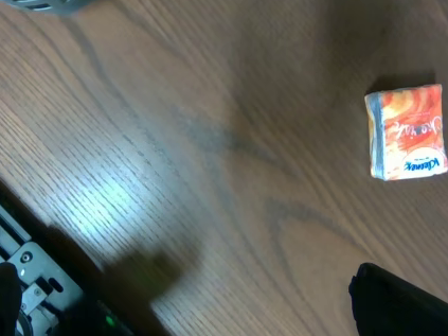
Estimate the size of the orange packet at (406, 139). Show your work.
Real size ≈ 7.1 cm
Edges: (402, 89), (410, 177)
Apparent size = √((410 − 402)² + (177 − 89)²) = 88 px
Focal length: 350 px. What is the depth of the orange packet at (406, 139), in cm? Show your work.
Distance from the camera = focal length × real size ÷ apparent size = 350 × 7.1 ÷ 88 = 28.2 cm
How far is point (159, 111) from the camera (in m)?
0.312
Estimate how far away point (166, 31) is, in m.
0.306
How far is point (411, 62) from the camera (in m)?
0.298
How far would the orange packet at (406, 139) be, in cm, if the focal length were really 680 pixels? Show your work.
Distance from the camera = focal length × real size ÷ apparent size = 680 × 7.1 ÷ 88 = 54.9 cm
